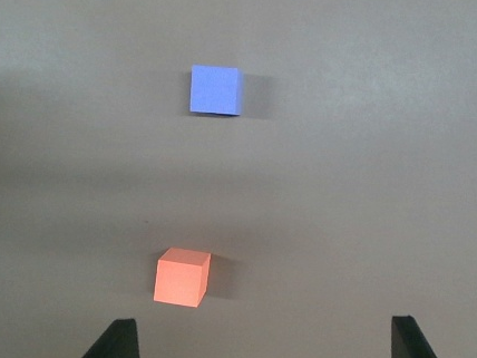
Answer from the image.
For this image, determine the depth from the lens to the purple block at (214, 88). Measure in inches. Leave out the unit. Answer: 22.1
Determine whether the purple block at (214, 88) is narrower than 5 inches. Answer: Yes.
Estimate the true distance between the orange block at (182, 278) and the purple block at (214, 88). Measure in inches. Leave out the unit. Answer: 10.3
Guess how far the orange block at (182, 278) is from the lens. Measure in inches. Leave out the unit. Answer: 23.4
